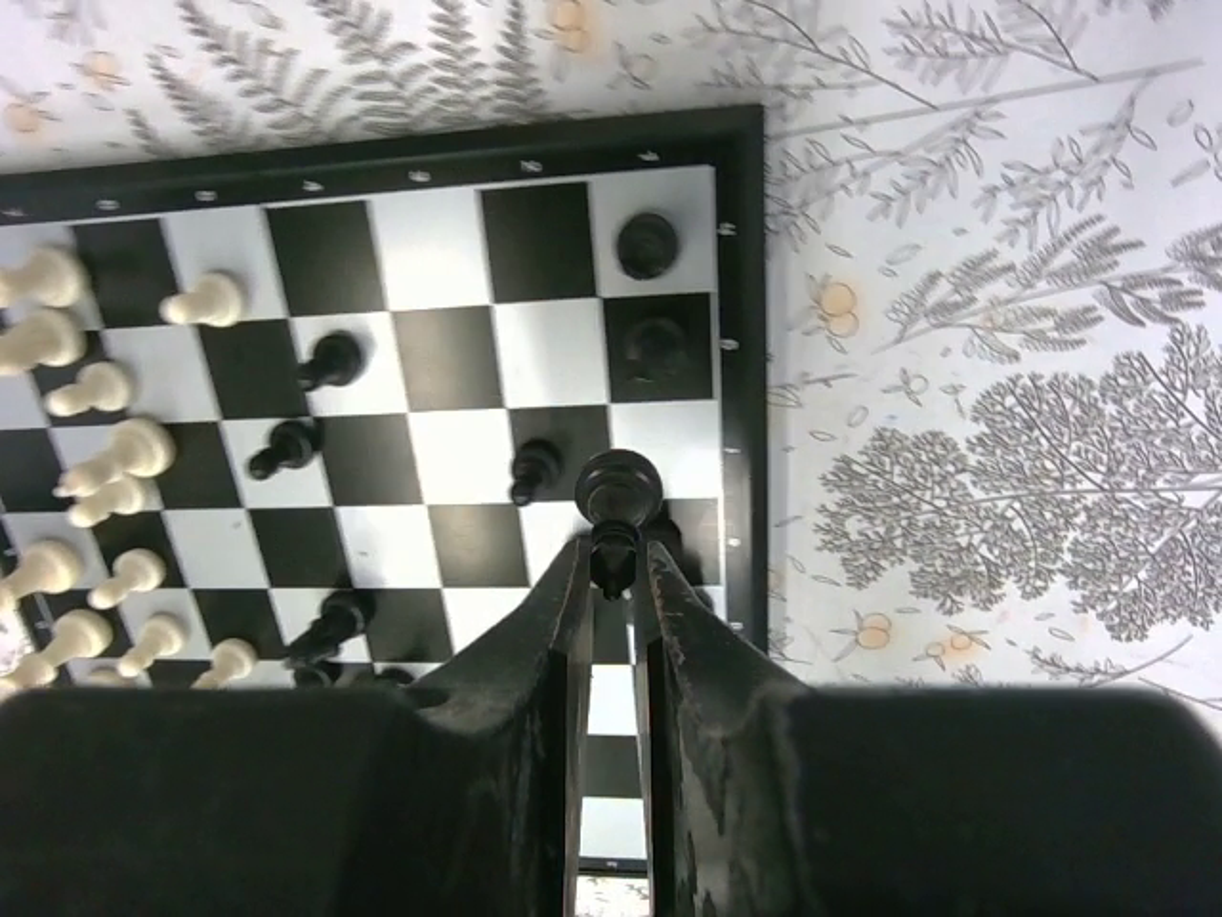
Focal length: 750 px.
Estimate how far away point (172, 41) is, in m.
0.21
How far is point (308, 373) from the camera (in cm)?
20.7
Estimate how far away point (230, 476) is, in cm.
24.9
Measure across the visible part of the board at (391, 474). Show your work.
Actual size: about 17.5 cm
Edges: (362, 143), (409, 668)
Apparent size = sqrt((409 - 362)^2 + (668 - 143)^2) = 527 px
